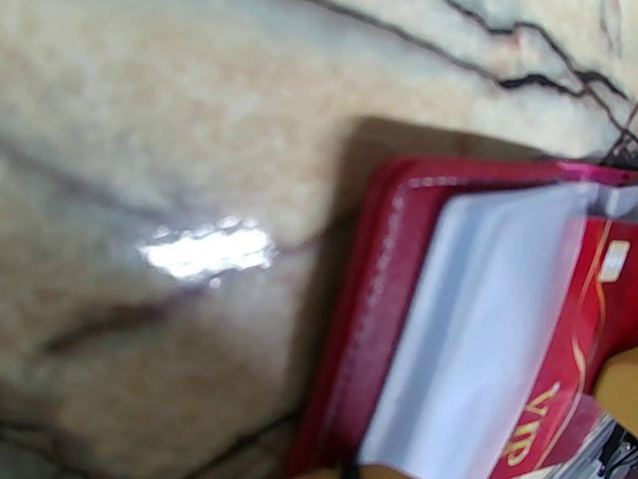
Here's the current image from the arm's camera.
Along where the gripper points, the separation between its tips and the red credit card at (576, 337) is 4 centimeters.
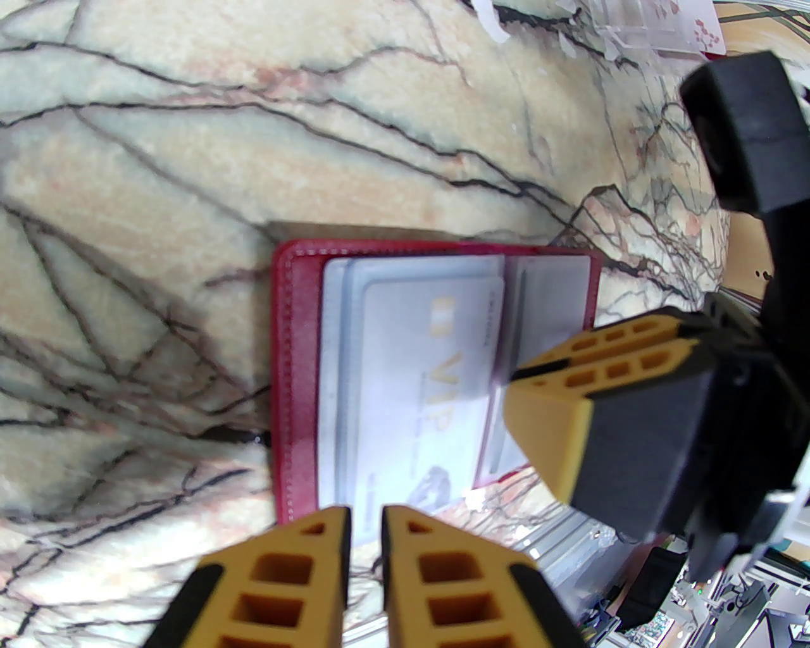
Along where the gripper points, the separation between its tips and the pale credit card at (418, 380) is 4 centimeters.
